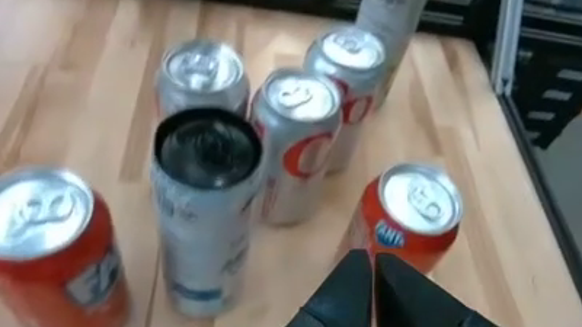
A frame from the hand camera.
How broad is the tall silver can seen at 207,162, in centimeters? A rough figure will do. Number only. 5
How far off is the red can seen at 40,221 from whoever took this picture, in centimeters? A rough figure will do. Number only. 23
